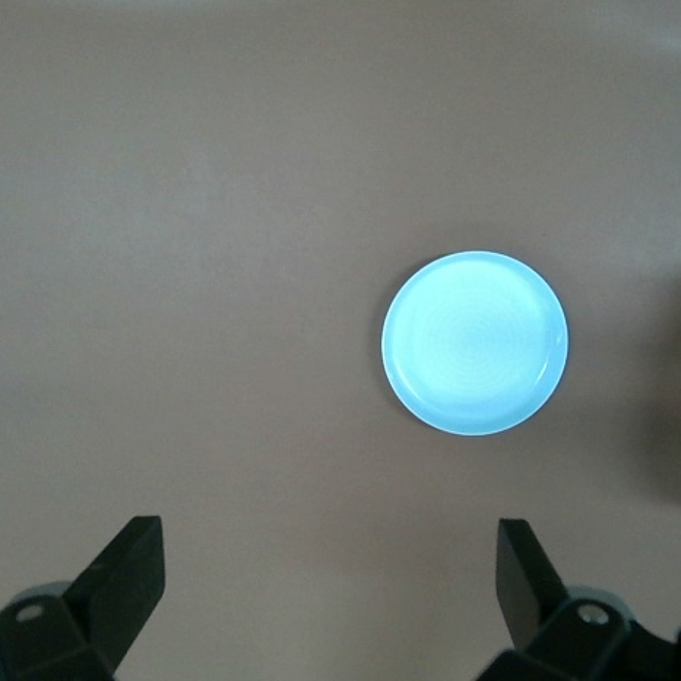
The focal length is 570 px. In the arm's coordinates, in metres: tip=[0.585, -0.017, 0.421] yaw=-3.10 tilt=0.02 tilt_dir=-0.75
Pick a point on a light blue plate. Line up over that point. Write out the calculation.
Light blue plate: at (475, 333)
Spot straight below the gripper: (362, 366)
Gap right in the picture ≈ 0.116 m
Gap up in the picture ≈ 0.032 m
Picture right, in the arm's axes = (cos(yaw), sin(yaw)) = (cos(-3.10), sin(-3.10)) = (-0.999, -0.042)
Picture up, in the arm's axes = (-sin(yaw), cos(yaw)) = (0.042, -0.999)
Move = gap right · picture right + gap up · picture up = 0.116 · (-0.999, -0.042) + 0.032 · (0.042, -0.999) = (-0.115, -0.037) m
New position = tip + move = (0.585, -0.017) + (-0.115, -0.037) = (0.470, -0.054) m
Distance to move = √((-0.115)² + (-0.037)²) = 0.121 m
Lined up to begin with (within 0.02 m)? 0.121 ≥ 0.02, so no
